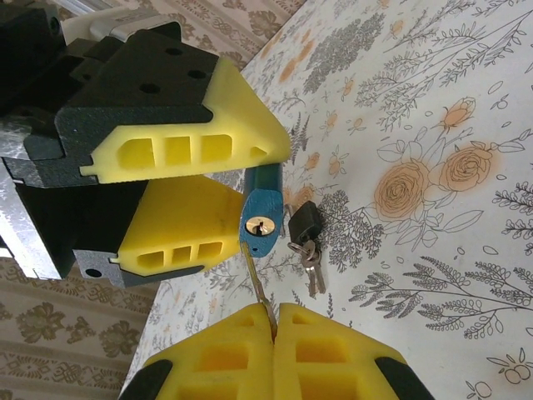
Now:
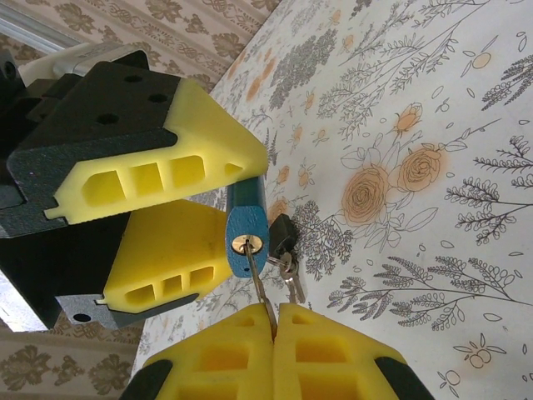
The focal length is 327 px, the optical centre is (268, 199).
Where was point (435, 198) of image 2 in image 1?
[481, 201]
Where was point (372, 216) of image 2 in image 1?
[407, 212]
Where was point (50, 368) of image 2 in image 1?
[64, 326]
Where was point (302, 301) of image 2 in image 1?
[322, 291]
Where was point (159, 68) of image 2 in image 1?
[192, 42]
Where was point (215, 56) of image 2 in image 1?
[250, 34]
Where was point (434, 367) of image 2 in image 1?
[462, 376]
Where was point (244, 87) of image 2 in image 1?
[277, 69]
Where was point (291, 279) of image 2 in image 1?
[313, 268]
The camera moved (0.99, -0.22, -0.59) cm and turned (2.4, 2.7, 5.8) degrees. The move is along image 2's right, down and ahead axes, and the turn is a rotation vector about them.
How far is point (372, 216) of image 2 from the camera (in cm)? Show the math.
In image 1: (407, 212)
Lens distortion: small
Without the rotation = (407, 212) rotated by (-2.4, -2.7, -5.8) degrees = (391, 212)
Disparity in x = 391 − 372 = 19 px
Pixels from centre = 391 − 268 = 123 px
Depth = (focal length × move right − pixels from centre × move ahead) / disparity = (327 × 0.99 − 123 × (-0.59)) / 19 = (323.73 − (-72.57)) / 19 = 396.3 / 19 = 20.9 cm
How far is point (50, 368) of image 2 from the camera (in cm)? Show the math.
In image 1: (64, 326)
Lens distortion: small
Without the rotation = (64, 326) rotated by (-2.4, -2.7, -5.8) degrees = (53, 368)
Disparity in x = 53 − 50 = 3 px, too small to triangulate
Depth by eye ≈ 55.9 cm
